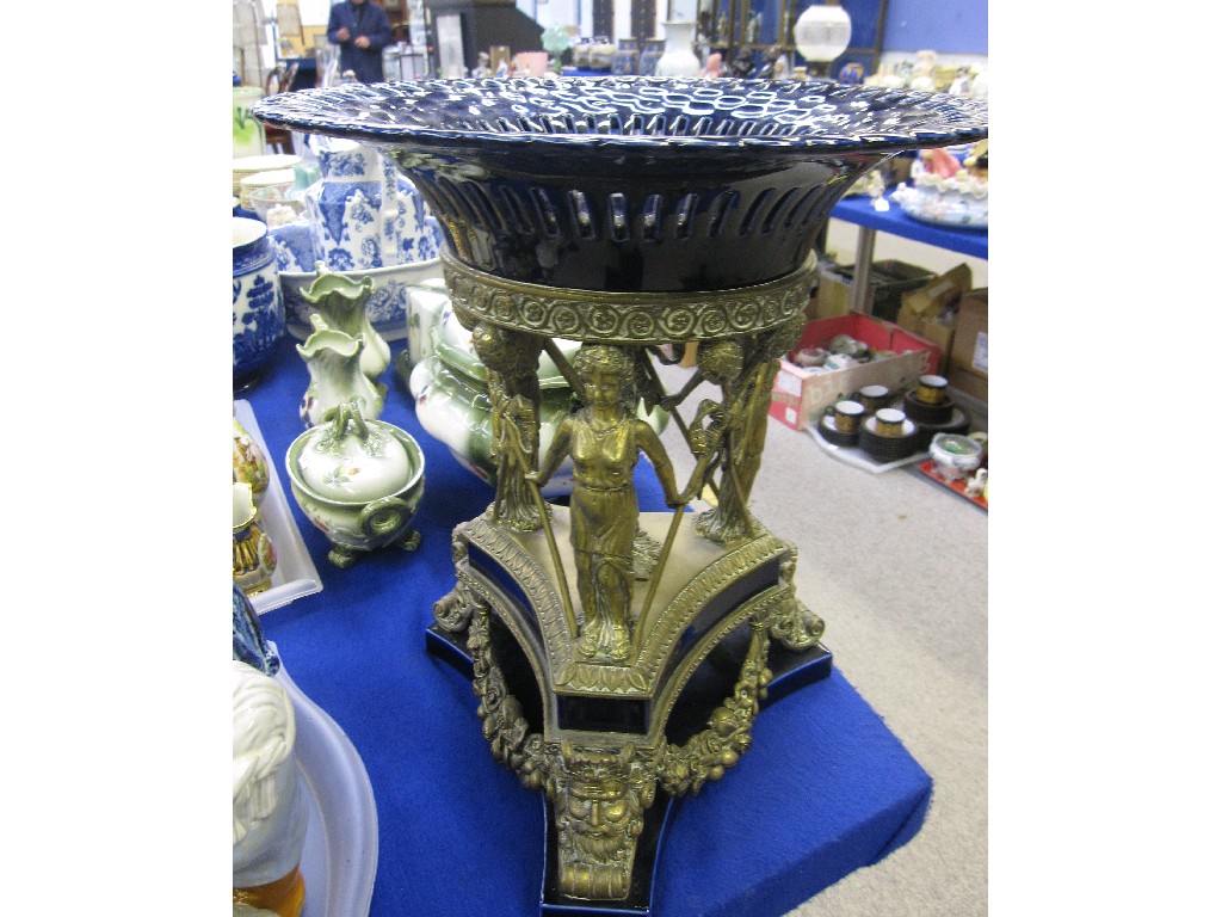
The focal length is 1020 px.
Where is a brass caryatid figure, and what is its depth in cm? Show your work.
Pixel: (606, 494)
Opposite edges: (606, 345), (609, 660)
Size in the image = √((609 - 606)² + (660 - 345)²) = 315 px
True size ≈ 22.8 cm
Distance = focal length · true size / size in the image = 1020 · 22.8 / 315 = 73.8 cm
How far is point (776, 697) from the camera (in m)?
0.932
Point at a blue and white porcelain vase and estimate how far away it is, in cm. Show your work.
Pixel: (254, 301)
Opposite edges: (254, 220), (254, 383)
Size in the image = 383 - 220 = 163 px
True size ≈ 21.1 cm
Distance = focal length · true size / size in the image = 1020 · 21.1 / 163 = 132.0 cm
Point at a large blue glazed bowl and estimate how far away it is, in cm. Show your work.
Pixel: (633, 168)
Opposite edges: (254, 114), (981, 139)
Size in the image = √((981 - 254)² + (139 - 114)²) = 727 px
True size ≈ 47.8 cm
Distance = focal length · true size / size in the image = 1020 · 47.8 / 727 = 67.1 cm
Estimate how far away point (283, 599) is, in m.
1.010
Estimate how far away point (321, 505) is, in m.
0.998
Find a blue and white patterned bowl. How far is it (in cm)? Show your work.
Pixel: (383, 277)
Opposite edges: (281, 277), (439, 277)
Size in the image = 439 - 281 = 158 px
True size ≈ 22.9 cm
Distance = focal length · true size / size in the image = 1020 · 22.9 / 158 = 147.8 cm
